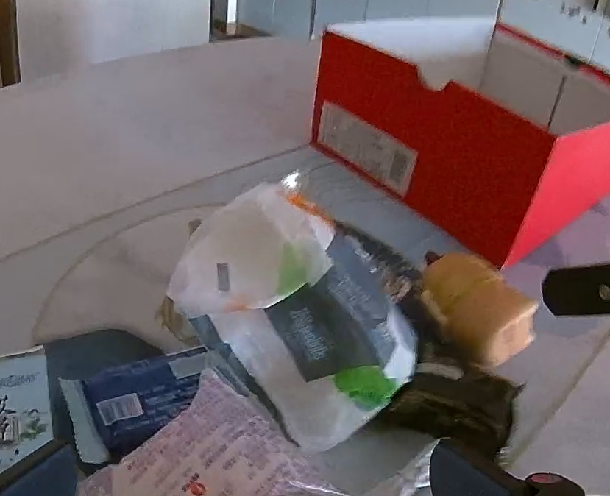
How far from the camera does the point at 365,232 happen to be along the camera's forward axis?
0.399m

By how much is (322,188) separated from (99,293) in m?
0.197

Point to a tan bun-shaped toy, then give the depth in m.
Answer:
(477, 305), 0.293 m

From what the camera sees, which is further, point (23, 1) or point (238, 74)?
point (23, 1)

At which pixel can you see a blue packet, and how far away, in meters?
(143, 400), 0.235 meters

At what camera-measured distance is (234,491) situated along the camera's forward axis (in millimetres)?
173

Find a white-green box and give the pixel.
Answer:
(14, 411)

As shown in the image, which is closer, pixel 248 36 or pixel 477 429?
pixel 477 429

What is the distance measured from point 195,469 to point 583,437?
225mm

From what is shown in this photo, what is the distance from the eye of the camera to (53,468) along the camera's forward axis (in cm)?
10.7

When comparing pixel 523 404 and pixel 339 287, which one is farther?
pixel 523 404

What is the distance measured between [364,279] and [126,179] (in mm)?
263

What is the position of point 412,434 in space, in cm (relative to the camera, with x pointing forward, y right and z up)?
(26.5, 5.6, -9.3)

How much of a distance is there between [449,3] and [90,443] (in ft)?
7.735

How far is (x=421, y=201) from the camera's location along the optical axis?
0.420 metres

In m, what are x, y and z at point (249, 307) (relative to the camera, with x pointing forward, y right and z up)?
(0.227, -0.023, -0.024)

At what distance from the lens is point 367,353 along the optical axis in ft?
0.736

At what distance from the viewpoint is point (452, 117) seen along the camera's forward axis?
370 mm

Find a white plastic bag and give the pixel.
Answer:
(297, 323)

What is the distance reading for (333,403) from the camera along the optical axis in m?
0.224

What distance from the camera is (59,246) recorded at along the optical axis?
35.6 centimetres
